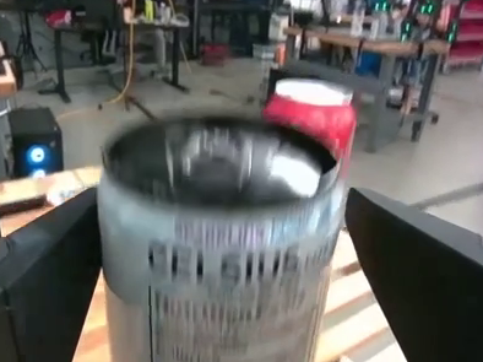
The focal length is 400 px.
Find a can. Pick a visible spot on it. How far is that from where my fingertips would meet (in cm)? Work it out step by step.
Where the fingertips would meet: at (238, 207), depth ≈ 10.9 cm
Can: at (221, 243), depth ≈ 7.1 cm
Ahead = object depth - fingertip depth = 7.1 - 10.9 = -3.8 cm
Right of the fingertips ≈ -0.7 cm
Down from the fingertips ≈ 0.0 cm
Distance = sqrt(ahead^2 + right^2 + down^2) = sqrt((-3.8)^2 + (-0.7)^2 + 0.0^2) = 3.9 cm
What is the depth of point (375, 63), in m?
3.308
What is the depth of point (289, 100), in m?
0.272
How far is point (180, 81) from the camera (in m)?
4.869
